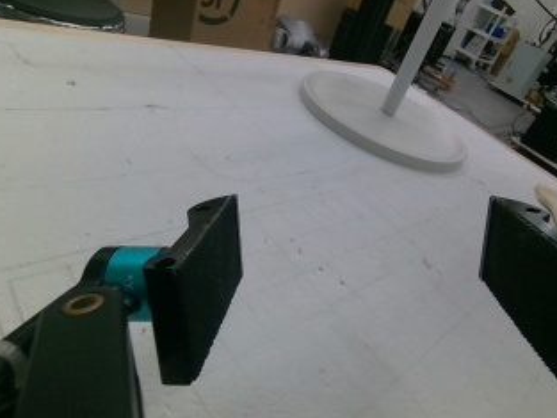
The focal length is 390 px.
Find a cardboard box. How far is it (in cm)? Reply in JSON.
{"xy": [221, 18], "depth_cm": 169.2}
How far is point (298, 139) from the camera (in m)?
0.338
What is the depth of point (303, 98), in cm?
41.1
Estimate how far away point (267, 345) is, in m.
0.168
